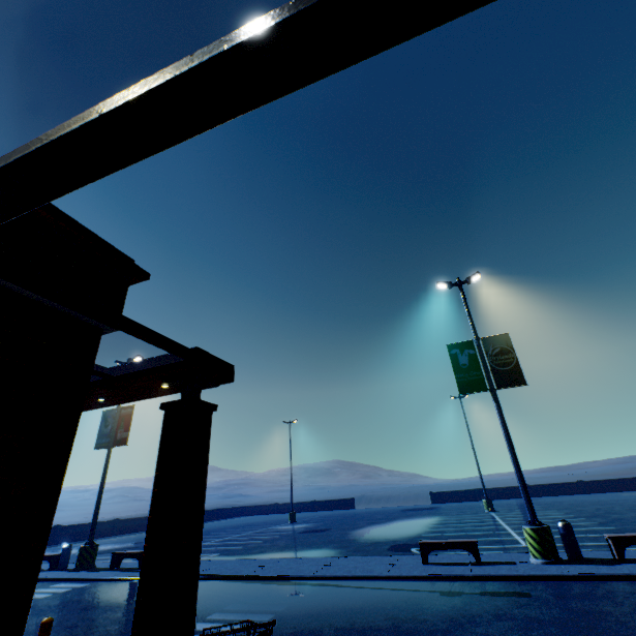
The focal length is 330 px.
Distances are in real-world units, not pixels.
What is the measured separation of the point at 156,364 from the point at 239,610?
6.87 meters

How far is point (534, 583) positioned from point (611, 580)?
1738 millimetres

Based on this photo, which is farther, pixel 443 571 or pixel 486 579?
pixel 443 571

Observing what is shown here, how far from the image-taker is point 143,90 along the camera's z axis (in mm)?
1530

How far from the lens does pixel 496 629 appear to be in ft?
18.9

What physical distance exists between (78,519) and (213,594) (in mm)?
46391

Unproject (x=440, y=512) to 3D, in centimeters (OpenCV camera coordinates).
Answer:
(1151, 1833, 3079)

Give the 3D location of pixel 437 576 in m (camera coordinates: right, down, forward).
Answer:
(3.30, 7.11, 8.97)

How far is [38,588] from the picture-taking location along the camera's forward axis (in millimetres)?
12123

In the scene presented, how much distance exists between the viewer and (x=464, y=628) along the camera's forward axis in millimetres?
5901

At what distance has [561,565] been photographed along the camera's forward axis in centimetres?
899

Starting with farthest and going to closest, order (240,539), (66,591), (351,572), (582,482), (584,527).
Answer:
(582,482)
(240,539)
(584,527)
(66,591)
(351,572)

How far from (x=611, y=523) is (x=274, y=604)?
17844 millimetres

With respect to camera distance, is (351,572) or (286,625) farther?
(351,572)

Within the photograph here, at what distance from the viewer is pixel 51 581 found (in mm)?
13259

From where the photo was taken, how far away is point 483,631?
5715 millimetres

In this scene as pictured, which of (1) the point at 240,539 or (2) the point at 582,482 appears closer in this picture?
(1) the point at 240,539

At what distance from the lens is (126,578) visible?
12.2m

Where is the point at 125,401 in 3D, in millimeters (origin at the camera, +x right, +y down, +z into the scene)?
(-3628, 1598, 6304)

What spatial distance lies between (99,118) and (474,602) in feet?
33.1

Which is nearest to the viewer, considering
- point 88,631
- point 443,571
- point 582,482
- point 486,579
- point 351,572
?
point 88,631

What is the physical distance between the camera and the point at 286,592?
29.8 ft

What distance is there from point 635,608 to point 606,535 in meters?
3.89
